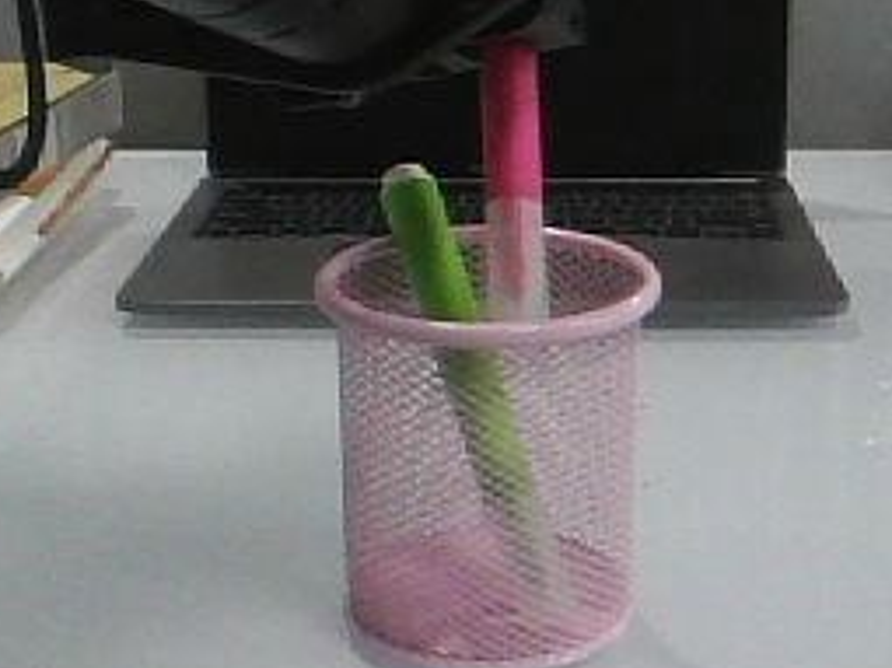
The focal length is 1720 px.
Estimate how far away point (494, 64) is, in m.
0.450
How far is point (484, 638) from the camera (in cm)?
44.8
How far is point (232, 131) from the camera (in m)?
0.892
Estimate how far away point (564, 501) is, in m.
0.437
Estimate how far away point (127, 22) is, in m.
0.404
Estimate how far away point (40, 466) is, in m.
0.588
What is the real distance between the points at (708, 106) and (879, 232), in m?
0.112
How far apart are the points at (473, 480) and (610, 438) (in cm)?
3.9
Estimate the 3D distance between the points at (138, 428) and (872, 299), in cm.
32.4
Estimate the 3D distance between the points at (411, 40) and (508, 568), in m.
0.514
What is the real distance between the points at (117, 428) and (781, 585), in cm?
25.4
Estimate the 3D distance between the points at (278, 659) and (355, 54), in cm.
49.4
